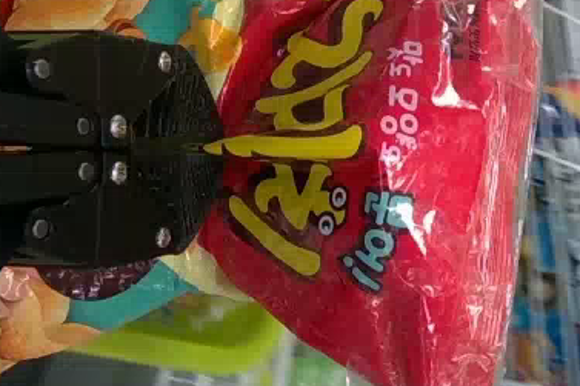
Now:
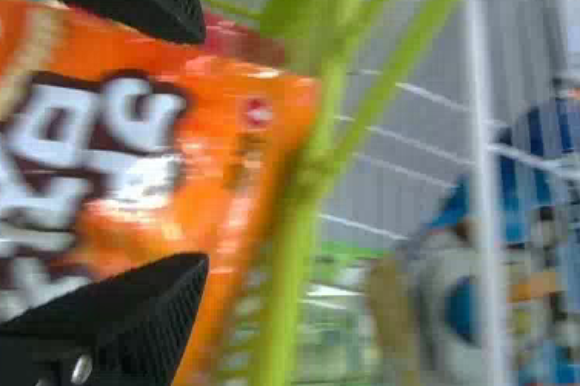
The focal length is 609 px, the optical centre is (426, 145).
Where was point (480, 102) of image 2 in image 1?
hidden
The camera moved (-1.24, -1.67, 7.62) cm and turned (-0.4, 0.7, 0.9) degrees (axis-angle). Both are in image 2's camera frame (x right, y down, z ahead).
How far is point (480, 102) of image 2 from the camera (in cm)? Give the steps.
Same point in image 1: hidden, so can't triangulate
Depth ≈ 32.6 cm
